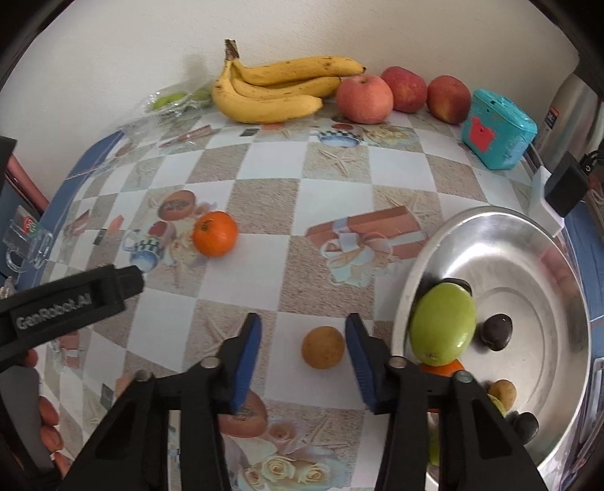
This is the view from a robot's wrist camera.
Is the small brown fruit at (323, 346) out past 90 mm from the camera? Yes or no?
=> yes
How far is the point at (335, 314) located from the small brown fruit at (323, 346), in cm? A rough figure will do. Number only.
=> 3
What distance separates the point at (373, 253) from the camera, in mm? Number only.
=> 166
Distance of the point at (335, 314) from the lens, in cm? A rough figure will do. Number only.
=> 15
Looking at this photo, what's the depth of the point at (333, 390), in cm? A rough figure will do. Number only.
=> 13
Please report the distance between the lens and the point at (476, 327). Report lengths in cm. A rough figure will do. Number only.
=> 13
